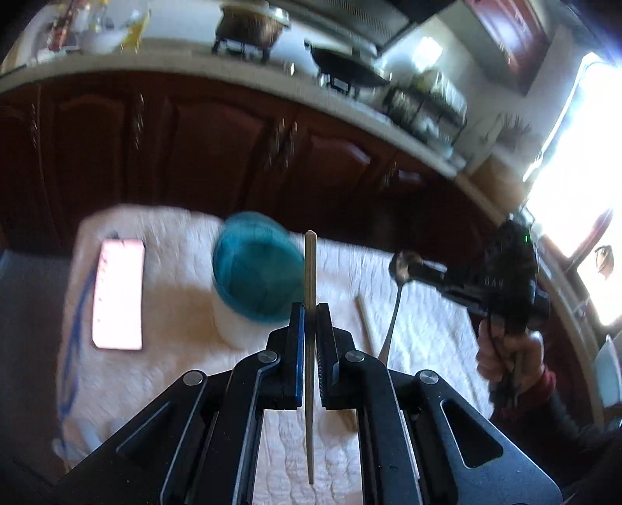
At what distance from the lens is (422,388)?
6.3 centimetres

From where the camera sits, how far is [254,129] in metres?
0.574

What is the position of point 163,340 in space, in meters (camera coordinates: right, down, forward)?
(-0.185, 0.110, 0.254)

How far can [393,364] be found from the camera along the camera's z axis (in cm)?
39.0

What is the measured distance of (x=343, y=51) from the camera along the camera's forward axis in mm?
598

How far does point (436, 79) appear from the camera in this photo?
83.4 cm

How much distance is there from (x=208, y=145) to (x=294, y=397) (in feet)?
2.160

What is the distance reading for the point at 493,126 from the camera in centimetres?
106.8

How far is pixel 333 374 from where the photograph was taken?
0.258 feet

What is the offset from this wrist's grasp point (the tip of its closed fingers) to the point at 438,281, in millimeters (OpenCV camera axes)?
(142, -6, 102)

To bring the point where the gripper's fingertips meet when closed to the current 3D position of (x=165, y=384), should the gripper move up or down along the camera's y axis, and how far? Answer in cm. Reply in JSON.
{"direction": "down", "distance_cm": 12.0}

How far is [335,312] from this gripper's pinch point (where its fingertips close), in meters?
0.299

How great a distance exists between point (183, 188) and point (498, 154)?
168.7cm

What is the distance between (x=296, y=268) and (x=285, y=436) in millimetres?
220

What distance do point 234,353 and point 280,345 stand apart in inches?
9.19

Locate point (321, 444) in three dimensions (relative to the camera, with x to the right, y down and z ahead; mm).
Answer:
(19, 250, 243)

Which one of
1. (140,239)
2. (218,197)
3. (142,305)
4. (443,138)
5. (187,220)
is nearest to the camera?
(142,305)

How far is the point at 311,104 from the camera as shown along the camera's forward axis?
1.790 ft

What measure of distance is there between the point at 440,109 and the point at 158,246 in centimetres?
138.7

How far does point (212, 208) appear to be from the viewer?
0.726 m

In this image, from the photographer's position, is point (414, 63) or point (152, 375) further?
point (414, 63)

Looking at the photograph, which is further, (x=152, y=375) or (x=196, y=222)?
(x=196, y=222)

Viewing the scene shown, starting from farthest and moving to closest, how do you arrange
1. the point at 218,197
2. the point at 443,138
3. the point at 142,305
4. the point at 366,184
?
the point at 443,138 > the point at 366,184 > the point at 218,197 > the point at 142,305

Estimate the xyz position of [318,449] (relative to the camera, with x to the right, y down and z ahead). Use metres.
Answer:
(0.014, 0.254, 0.236)

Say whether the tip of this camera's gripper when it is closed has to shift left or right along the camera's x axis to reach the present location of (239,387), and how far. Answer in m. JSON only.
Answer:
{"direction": "left", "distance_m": 0.021}

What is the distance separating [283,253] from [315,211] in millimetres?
592

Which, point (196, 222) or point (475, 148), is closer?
point (196, 222)
